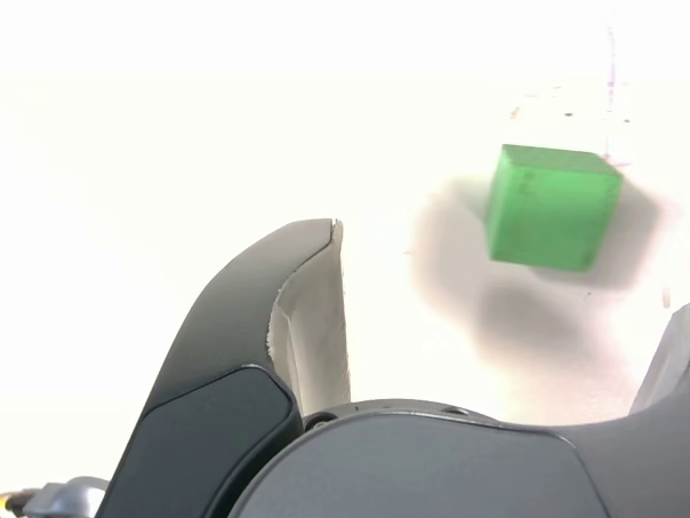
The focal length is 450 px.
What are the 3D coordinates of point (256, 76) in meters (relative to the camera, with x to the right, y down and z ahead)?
(-0.043, -0.088, 0.214)

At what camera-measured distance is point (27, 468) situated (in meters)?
0.414

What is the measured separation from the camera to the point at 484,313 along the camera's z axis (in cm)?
24.0

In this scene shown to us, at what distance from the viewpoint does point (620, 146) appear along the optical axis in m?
0.192

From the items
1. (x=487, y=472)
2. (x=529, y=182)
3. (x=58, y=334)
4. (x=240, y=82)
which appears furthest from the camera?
(x=58, y=334)

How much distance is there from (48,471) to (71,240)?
0.267 meters

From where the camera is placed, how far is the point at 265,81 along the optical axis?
0.703ft

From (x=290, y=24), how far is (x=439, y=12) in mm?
66

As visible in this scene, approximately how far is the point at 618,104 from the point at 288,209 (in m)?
0.158

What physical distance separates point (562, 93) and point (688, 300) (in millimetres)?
117

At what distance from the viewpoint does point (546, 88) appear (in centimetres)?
18.9

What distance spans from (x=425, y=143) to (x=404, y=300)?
8.5 cm

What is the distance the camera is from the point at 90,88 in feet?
0.776

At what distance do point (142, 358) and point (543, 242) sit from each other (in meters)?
0.273

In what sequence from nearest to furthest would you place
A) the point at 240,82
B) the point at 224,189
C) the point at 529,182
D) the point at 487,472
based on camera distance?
the point at 487,472 → the point at 529,182 → the point at 240,82 → the point at 224,189

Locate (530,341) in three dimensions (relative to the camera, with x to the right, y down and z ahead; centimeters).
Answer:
(10.0, 4.4, 24.0)

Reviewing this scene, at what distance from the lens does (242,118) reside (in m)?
0.224

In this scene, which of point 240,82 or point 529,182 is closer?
point 529,182

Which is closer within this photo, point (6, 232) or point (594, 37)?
point (594, 37)

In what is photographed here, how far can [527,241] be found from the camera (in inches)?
7.04

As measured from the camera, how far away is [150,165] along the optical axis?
0.248 m

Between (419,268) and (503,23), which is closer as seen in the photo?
(503,23)

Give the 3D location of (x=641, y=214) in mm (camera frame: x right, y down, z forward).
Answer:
(133, -20, 201)
